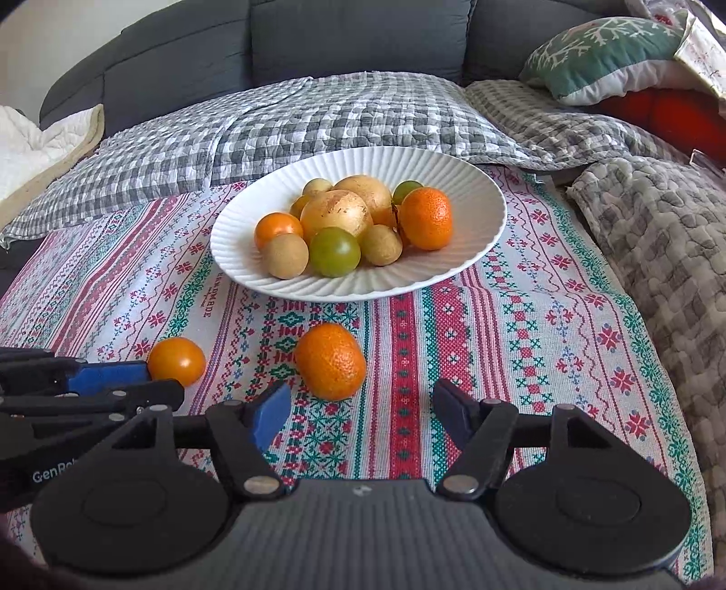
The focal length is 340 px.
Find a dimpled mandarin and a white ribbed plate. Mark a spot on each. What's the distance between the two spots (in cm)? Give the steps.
Dimpled mandarin: pixel (330, 361), depth ≈ 15.1 cm
White ribbed plate: pixel (363, 290), depth ≈ 16.9 cm
Offset in the image plane ≈ 3.6 cm
Depth offset = 16.9 - 15.1 = 1.8 cm
Total distance = √(offset in the image plane² + depth offset²) = √(3.6² + 1.8²) = 4.0 cm
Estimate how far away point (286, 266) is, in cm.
18.3
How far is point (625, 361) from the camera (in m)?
0.15
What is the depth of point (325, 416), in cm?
16.5
